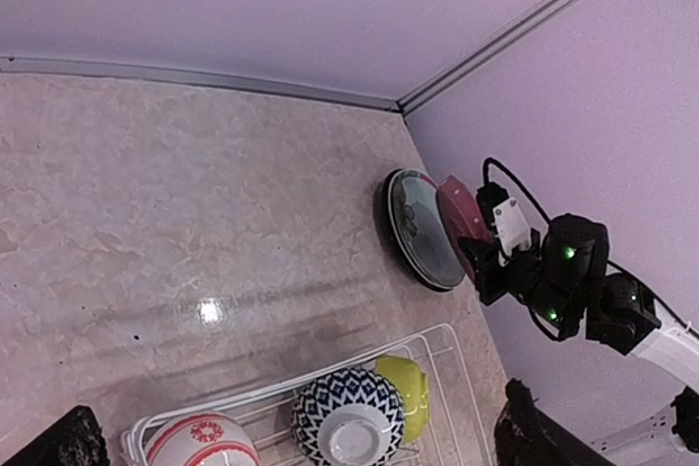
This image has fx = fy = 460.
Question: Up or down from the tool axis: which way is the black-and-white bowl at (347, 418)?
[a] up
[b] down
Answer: b

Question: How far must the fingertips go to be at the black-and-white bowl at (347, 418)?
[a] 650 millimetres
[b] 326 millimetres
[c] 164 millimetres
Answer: b

